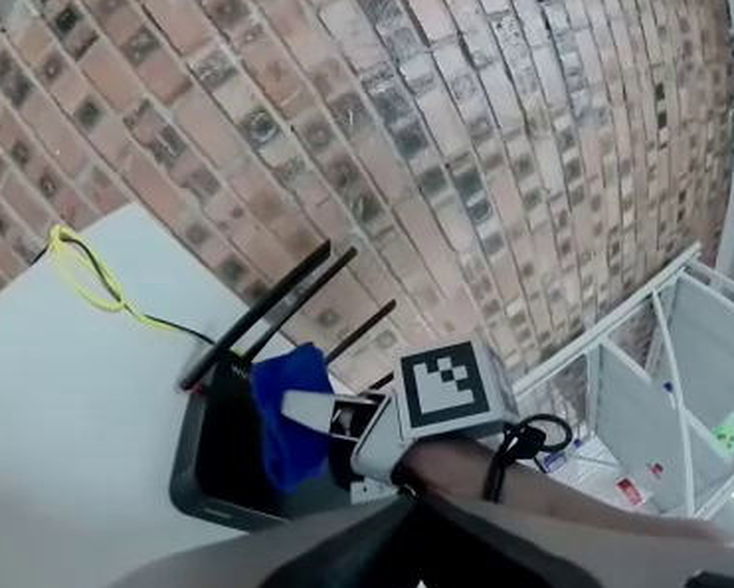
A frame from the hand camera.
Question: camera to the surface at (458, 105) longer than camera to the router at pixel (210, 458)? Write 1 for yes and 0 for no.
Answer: 1

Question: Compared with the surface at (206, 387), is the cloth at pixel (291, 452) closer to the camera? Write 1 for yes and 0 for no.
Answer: 1

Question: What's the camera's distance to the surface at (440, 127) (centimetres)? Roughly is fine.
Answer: 49

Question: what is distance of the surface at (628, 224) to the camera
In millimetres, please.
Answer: 679

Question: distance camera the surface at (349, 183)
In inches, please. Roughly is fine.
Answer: 20

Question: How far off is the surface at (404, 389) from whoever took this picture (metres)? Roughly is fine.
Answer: 0.19

